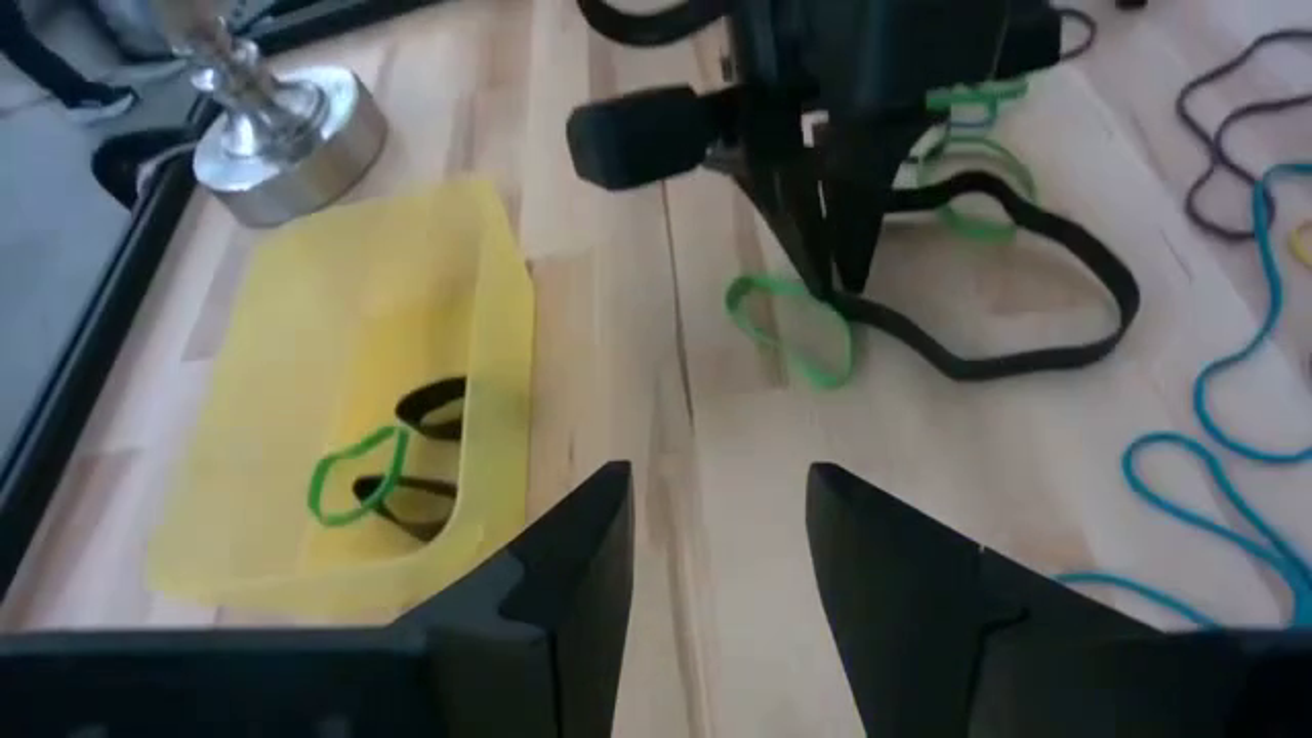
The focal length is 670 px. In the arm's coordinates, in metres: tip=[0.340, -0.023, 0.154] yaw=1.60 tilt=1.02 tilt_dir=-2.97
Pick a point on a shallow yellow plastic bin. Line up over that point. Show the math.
Shallow yellow plastic bin: pixel (384, 300)
Spot straight below the gripper: (793, 690)
Gap right in the image ~ -0.197 m
Gap up in the image ~ 0.204 m
Image right, in the arm's axes = (cos(yaw), sin(yaw)) = (cos(1.60), sin(1.60)) = (-0.029, 1.000)
Image up, in the arm's axes = (-sin(yaw), cos(yaw)) = (-1.000, -0.029)
Move = gap right * image right + gap up * image up = -0.197 * (-0.029, 1.000) + 0.204 * (-1.000, -0.029) = (-0.198, -0.203) m
New position = tip + move = (0.340, -0.023) + (-0.198, -0.203) = (0.142, -0.226) m
Length of the move = sqrt((-0.198)**2 + (-0.203)**2) = 0.284 m
Lined up before the move (within 0.02 m)? 0.284 >= 0.02, so no
